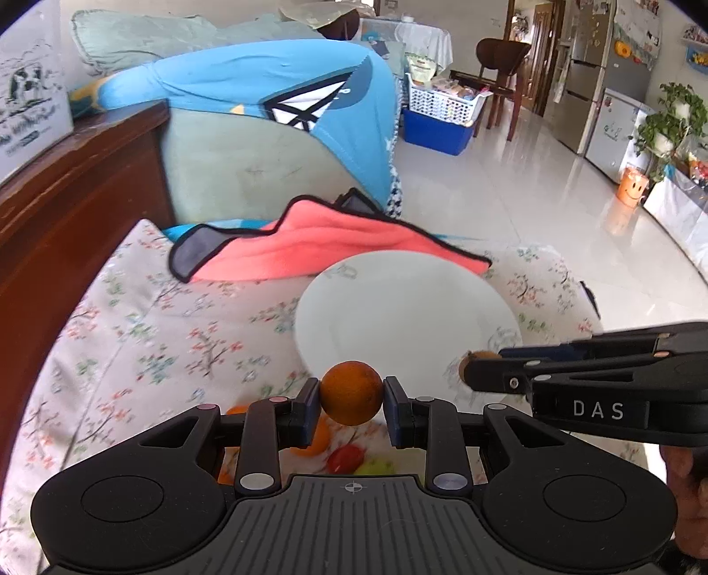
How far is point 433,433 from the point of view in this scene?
0.268 feet

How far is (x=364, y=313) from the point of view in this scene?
12.00 inches

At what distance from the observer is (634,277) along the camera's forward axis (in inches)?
40.10

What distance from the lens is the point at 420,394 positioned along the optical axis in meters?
0.246

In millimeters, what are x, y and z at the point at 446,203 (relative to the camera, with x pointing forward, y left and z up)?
(1199, -354, 395)

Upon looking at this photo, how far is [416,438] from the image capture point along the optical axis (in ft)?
0.324

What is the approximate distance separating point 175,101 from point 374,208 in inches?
12.15

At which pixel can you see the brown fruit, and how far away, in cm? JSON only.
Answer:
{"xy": [480, 356], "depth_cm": 17.4}

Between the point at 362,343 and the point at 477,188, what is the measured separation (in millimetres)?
1321

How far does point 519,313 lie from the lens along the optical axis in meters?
0.326

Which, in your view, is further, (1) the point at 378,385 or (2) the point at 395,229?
(2) the point at 395,229

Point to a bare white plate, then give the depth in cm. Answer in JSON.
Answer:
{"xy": [398, 310], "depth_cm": 31.1}

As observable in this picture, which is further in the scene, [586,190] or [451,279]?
[586,190]

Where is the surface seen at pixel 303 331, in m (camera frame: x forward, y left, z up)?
(0.273, 0.043, -0.022)

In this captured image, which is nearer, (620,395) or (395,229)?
(620,395)

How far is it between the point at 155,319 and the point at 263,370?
0.447 ft

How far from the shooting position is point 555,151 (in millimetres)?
2158

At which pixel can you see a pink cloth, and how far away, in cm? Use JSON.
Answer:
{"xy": [310, 248], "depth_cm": 34.5}

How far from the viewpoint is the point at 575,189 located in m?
1.586

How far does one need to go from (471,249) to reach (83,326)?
1.479ft

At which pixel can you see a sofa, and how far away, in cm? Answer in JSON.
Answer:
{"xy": [248, 155], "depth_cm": 37.6}

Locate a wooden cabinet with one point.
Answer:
(67, 199)
